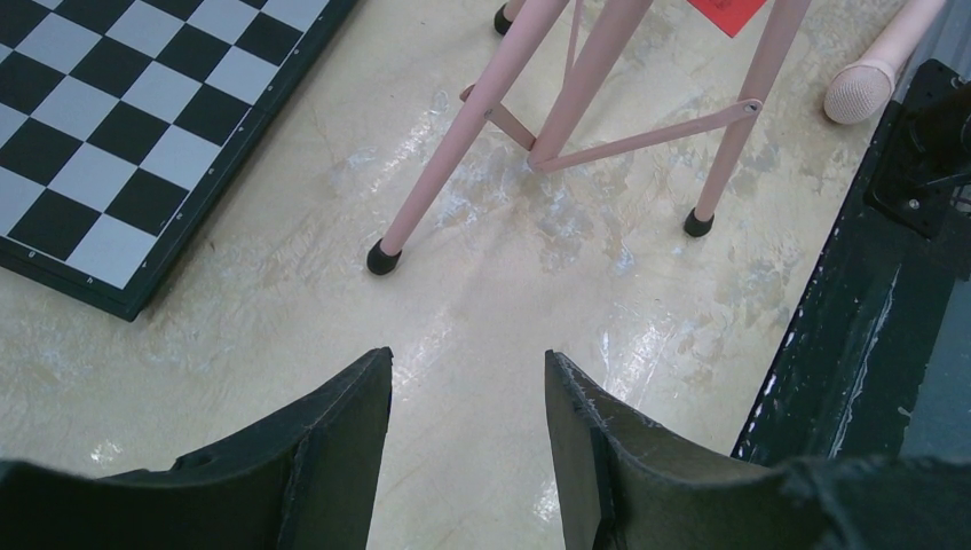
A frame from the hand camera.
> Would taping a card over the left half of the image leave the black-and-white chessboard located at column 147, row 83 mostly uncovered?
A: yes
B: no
B
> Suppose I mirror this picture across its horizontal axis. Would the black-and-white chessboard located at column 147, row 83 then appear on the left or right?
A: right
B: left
B
